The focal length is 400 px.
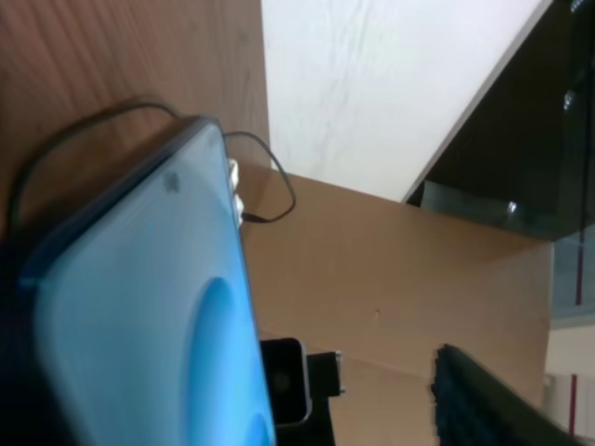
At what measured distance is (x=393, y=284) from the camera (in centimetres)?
99.9

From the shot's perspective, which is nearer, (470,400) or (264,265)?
(470,400)

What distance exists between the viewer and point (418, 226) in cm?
105.1

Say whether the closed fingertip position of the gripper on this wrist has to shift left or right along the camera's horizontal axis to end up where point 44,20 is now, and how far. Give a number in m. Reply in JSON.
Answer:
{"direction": "left", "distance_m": 0.147}

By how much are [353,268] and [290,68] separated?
51.5 cm

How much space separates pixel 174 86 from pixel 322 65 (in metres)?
0.34

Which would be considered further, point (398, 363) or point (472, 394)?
point (398, 363)

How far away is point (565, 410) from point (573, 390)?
15.4 cm

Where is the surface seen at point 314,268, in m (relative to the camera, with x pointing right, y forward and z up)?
(0.043, 1.015, -0.114)

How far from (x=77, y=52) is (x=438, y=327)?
0.92 m

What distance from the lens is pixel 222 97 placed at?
1.867 ft

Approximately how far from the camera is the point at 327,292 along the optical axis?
3.259ft

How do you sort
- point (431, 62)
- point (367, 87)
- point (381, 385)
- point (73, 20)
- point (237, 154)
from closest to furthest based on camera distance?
point (73, 20) < point (431, 62) < point (367, 87) < point (237, 154) < point (381, 385)

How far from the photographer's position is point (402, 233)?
3.427 feet

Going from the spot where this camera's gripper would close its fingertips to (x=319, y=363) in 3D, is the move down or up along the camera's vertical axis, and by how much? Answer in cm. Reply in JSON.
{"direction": "down", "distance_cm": 3.9}

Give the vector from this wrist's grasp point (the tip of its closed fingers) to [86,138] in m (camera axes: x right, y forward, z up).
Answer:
(-0.160, 0.209, 0.096)

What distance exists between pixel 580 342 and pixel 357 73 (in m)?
2.05

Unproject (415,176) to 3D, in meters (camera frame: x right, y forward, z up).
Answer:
(0.282, 0.943, 0.111)

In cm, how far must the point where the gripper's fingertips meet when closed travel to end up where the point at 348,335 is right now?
90.4

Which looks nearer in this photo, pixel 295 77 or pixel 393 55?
pixel 393 55

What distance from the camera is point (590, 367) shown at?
95.12 inches

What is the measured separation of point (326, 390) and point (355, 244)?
32.98 inches

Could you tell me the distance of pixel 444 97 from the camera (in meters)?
0.66

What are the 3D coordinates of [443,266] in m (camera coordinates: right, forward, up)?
(0.374, 1.011, -0.113)

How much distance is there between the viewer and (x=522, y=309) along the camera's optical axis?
968 mm

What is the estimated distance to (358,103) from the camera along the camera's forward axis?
29.32 inches

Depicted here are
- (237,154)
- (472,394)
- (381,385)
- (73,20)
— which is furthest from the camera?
(381,385)
